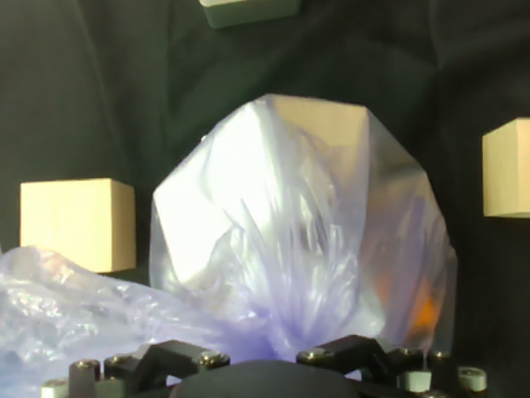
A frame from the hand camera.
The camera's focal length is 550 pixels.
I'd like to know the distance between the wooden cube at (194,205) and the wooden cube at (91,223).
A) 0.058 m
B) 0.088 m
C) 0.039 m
B
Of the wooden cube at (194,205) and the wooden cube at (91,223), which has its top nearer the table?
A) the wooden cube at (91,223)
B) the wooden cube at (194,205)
A
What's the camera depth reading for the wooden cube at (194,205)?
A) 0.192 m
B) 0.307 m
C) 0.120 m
B
